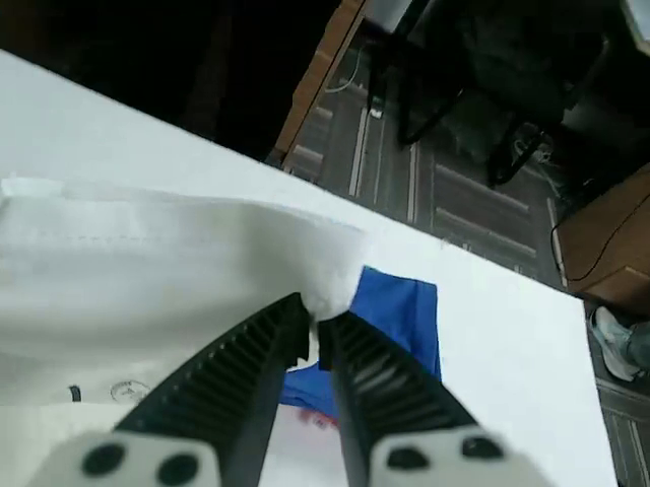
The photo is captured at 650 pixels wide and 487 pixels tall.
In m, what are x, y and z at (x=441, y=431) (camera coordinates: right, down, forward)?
(0.019, 0.033, 0.082)

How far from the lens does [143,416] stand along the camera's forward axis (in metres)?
0.084

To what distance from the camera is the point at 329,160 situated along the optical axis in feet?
5.465

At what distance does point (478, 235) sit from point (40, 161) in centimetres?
160.2

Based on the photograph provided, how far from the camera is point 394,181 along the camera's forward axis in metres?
1.752

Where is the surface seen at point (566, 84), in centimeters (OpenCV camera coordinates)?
(92.1, -63.7, 183.8)

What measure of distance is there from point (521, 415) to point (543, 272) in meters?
1.496

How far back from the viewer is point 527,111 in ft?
5.589

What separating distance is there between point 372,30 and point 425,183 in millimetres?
865

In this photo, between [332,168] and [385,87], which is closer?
[332,168]

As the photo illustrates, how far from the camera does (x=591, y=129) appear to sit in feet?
7.495

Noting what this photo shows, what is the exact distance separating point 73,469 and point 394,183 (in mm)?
1717

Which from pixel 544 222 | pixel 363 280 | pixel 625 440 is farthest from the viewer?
pixel 544 222

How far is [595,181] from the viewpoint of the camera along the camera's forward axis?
2.273 m

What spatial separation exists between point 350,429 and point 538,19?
2.074 m

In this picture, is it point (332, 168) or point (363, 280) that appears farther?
point (332, 168)

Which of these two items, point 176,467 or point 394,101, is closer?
point 176,467

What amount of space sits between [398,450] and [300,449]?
0.333m

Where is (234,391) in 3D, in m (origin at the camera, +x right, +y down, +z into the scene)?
(-0.021, 0.030, 0.094)

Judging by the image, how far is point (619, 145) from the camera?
229.3cm

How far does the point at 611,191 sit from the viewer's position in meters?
1.881

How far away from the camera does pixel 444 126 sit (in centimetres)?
209.1

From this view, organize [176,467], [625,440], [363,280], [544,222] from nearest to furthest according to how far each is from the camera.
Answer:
[176,467] → [363,280] → [625,440] → [544,222]
